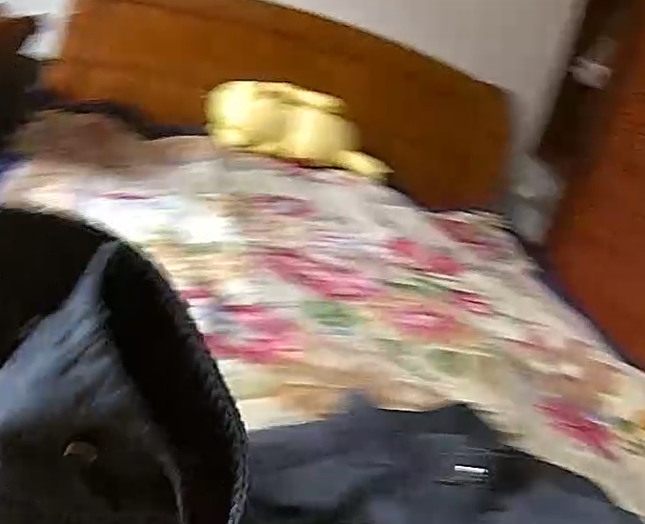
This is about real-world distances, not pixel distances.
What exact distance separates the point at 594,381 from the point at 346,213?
0.663 metres

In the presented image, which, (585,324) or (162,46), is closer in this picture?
(585,324)

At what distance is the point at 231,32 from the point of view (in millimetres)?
1618

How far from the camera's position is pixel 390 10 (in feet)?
5.773

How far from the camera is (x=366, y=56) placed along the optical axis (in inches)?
68.27

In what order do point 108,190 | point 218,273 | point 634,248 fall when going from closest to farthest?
point 218,273 < point 108,190 < point 634,248

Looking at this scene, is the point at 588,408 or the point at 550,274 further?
the point at 550,274

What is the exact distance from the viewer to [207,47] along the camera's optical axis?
160.5 centimetres

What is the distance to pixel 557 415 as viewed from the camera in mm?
707

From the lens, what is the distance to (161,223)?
903 millimetres

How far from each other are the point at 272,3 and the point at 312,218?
2.649ft

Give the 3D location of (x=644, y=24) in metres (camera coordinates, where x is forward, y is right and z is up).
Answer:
(1.451, 0.944, 0.759)

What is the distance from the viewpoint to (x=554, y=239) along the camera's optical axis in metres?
1.698

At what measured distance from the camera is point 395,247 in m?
1.231

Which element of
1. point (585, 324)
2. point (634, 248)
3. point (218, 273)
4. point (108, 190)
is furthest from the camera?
point (634, 248)

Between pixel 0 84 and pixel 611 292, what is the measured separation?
59.77 inches

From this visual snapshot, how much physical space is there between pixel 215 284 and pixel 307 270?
0.210 meters

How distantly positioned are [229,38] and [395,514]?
4.981ft

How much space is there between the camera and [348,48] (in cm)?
171.7

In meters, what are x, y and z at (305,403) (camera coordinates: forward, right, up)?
(0.534, -0.015, -0.131)

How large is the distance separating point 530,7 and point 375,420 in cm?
182.2

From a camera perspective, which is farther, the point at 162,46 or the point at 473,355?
the point at 162,46

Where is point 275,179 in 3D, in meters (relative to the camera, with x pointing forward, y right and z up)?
(1.354, -0.103, 0.193)
